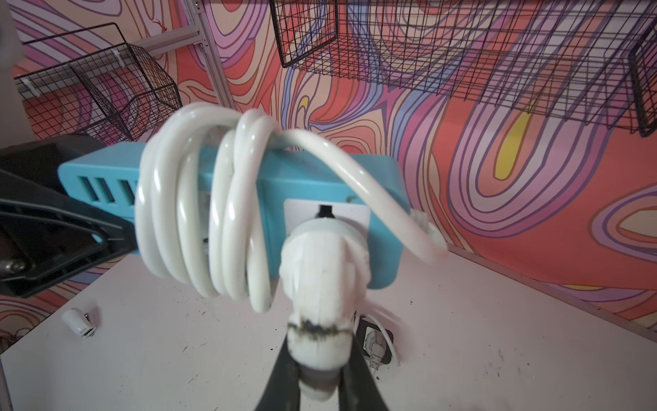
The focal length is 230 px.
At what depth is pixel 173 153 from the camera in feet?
0.29

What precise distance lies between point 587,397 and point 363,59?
63.3cm

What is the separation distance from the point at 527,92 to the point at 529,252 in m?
0.30

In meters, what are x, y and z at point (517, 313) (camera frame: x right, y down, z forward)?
(0.377, 0.189, 0.431)

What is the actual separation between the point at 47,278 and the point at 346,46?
1.670 feet

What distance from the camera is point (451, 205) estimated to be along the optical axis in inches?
20.22

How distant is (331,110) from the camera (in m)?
0.56

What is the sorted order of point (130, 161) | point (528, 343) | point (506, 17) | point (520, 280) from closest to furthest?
1. point (130, 161)
2. point (506, 17)
3. point (528, 343)
4. point (520, 280)

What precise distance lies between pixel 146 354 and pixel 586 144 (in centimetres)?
80.6

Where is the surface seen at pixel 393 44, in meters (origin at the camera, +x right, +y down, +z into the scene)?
(0.134, -0.265, 0.405)

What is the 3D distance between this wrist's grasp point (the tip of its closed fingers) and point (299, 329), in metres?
0.04

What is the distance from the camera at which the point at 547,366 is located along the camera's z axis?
1.230 feet

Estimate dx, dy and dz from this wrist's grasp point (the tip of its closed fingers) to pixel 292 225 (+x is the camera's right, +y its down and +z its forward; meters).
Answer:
(-0.011, -0.043, 0.003)

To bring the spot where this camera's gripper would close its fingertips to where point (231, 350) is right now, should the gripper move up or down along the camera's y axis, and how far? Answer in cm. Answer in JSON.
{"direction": "down", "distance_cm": 20.5}

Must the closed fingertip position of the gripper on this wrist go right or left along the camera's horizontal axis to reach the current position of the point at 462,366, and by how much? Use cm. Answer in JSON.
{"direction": "right", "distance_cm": 24.3}

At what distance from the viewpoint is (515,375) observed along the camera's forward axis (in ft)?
1.22

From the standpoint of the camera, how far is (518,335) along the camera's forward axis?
0.41 meters

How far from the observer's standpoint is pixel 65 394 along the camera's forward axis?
0.41 m

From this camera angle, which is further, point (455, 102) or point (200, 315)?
point (200, 315)

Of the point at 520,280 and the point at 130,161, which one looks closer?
the point at 130,161

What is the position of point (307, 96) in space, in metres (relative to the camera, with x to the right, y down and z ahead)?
(-0.026, -0.256, 0.578)

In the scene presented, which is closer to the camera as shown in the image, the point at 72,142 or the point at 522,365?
the point at 72,142

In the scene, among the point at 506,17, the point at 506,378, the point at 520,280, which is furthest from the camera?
the point at 520,280

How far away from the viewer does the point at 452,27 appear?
34.7 cm

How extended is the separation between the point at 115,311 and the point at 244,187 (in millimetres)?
635

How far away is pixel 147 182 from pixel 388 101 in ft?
1.56

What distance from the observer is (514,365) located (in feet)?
1.25
